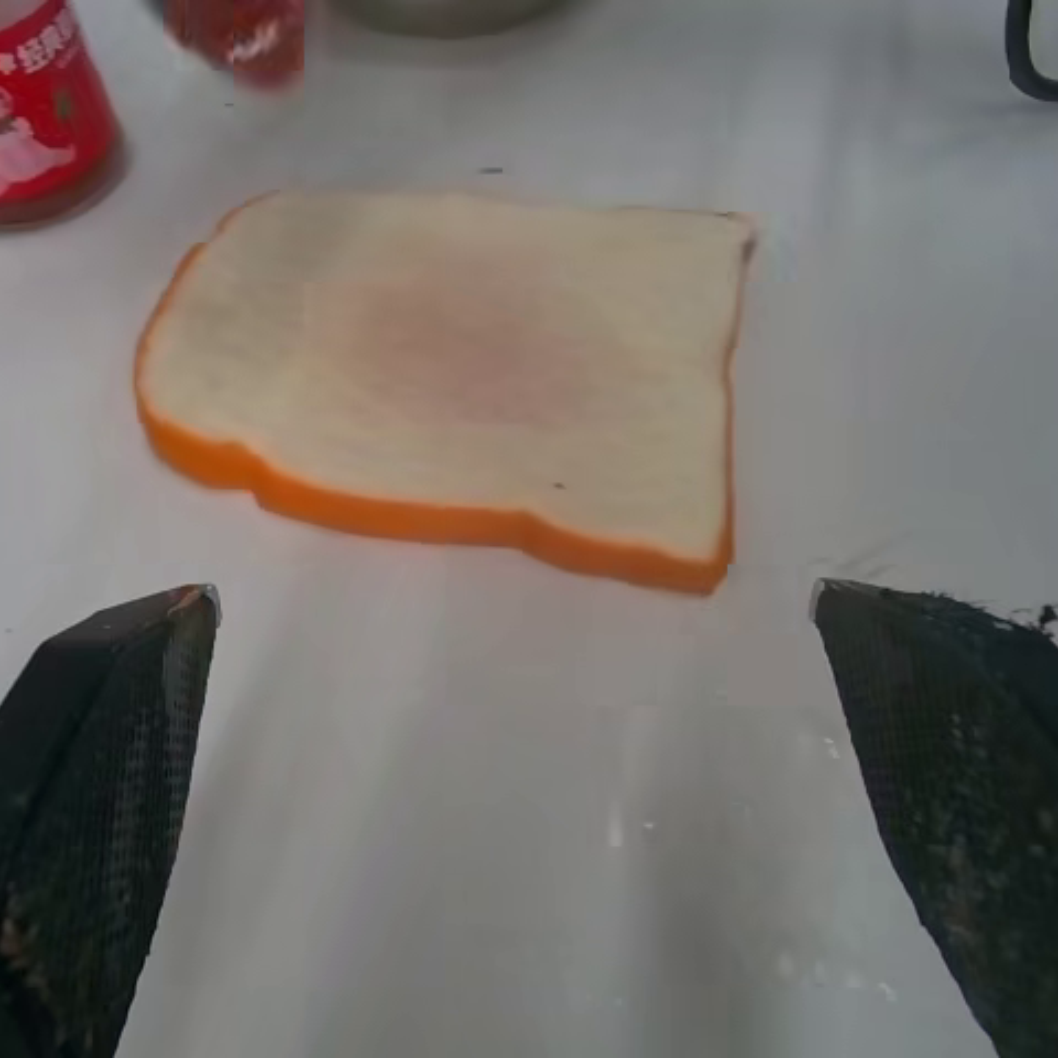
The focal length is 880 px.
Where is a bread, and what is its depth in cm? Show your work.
Pixel: (457, 378)
Endpoints: (135, 362), (731, 404)
Span in pixels = √((731 − 135)² + (404 − 362)²) = 597 px
Physical span ≈ 13.5 cm
Distance = focal length × physical span ÷ span in pixels = 880 × 13.5 ÷ 597 = 19.9 cm
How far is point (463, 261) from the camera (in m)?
0.221
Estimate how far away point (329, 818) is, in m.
0.153
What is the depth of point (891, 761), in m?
0.086
